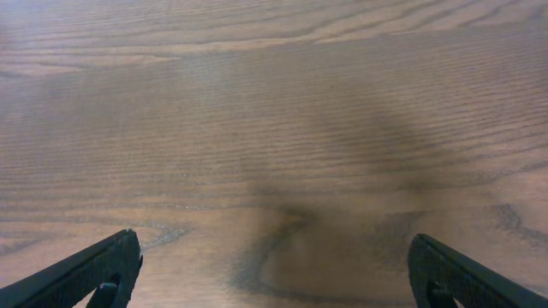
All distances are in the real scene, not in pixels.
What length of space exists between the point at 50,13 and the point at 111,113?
0.733 ft

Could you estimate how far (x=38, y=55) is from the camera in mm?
316

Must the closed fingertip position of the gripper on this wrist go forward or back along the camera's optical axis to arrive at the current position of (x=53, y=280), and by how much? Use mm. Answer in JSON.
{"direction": "back", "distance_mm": 34}

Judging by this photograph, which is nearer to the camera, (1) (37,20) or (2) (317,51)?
(2) (317,51)

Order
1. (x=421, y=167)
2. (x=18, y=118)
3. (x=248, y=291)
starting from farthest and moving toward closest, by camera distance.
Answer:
1. (x=18, y=118)
2. (x=421, y=167)
3. (x=248, y=291)

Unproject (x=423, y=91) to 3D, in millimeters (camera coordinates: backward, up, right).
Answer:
(-235, 52, 129)

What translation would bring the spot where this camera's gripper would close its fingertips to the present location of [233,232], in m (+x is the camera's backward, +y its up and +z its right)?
(-0.096, -0.020, -0.026)

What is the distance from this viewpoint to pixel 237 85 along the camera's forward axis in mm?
261

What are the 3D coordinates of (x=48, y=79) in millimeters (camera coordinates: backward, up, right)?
(-293, 79, -238)

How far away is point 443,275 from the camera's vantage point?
7.6 centimetres

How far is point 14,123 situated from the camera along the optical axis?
26.4 cm

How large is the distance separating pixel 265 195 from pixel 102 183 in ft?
0.435

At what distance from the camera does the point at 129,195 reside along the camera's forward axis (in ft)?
0.698

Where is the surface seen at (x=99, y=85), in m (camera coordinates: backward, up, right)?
(-0.279, 0.068, -0.174)

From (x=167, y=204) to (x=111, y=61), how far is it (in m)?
0.191

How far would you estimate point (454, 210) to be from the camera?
0.183 meters

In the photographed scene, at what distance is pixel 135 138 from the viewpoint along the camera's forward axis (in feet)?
0.790

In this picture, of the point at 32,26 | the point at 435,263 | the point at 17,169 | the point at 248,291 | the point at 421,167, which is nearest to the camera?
the point at 435,263

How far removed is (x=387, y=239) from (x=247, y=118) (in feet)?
0.464

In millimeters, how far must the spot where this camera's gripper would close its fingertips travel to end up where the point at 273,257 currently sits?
91

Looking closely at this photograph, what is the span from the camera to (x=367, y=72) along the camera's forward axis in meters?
0.253

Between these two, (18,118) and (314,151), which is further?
(18,118)

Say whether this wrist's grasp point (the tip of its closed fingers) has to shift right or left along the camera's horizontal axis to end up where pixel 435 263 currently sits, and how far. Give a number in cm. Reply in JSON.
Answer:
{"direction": "right", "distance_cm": 4.8}

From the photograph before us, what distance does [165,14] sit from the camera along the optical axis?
331 millimetres

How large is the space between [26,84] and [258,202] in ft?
0.945

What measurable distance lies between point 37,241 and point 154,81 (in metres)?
0.164

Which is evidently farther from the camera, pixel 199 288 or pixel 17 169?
pixel 17 169
